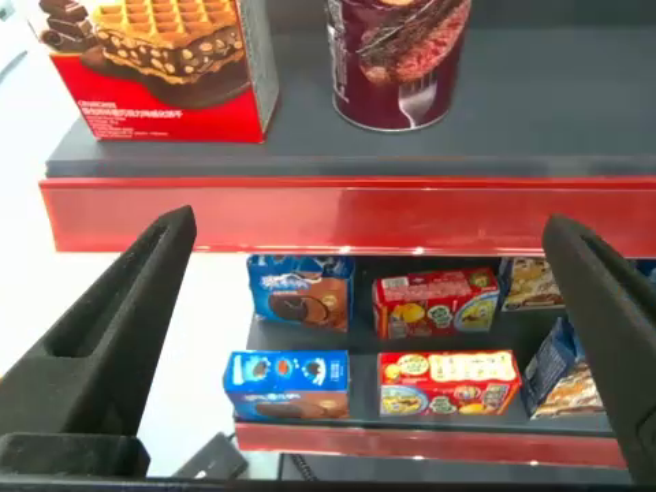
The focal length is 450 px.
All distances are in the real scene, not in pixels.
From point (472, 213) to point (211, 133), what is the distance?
0.462ft

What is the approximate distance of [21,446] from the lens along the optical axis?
0.062 meters

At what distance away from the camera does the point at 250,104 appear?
22.3 centimetres

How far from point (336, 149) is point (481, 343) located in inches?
18.23

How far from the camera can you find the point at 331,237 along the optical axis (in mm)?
234

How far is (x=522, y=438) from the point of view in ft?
1.732

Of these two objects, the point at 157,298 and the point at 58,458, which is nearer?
the point at 58,458

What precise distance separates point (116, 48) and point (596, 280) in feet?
0.702

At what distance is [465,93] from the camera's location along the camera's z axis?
0.253m

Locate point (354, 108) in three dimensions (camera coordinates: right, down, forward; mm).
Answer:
(14, -73, 236)

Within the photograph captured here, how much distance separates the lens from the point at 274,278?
1.937ft

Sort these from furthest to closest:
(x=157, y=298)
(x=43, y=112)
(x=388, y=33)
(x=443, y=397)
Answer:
(x=43, y=112) → (x=443, y=397) → (x=388, y=33) → (x=157, y=298)

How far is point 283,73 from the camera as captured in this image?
280 mm

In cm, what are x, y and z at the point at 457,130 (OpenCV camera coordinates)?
(6.7, -6.0, 23.2)

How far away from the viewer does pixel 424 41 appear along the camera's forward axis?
20.4cm

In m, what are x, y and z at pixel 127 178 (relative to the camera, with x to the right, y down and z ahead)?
(-0.104, -0.035, 0.234)

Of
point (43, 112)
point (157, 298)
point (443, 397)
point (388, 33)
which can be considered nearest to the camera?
point (157, 298)

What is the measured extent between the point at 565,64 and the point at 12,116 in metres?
2.321

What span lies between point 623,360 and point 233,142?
0.665 ft

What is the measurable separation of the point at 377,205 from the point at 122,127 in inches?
5.61

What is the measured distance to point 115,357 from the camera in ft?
0.270

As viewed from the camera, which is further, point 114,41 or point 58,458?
point 114,41
